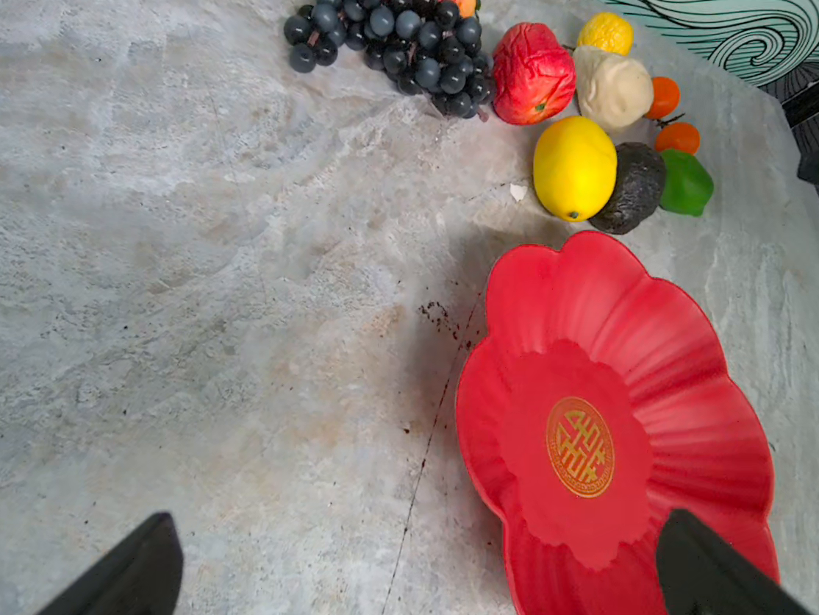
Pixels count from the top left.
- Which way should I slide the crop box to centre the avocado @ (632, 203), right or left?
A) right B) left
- A)
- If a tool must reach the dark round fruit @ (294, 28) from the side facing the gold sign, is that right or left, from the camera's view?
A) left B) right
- B)
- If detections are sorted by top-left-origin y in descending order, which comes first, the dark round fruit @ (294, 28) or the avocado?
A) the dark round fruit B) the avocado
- B)
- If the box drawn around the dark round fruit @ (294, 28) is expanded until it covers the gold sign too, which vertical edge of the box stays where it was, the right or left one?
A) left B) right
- A)
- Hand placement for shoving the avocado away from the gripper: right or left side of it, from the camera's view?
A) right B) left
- B)
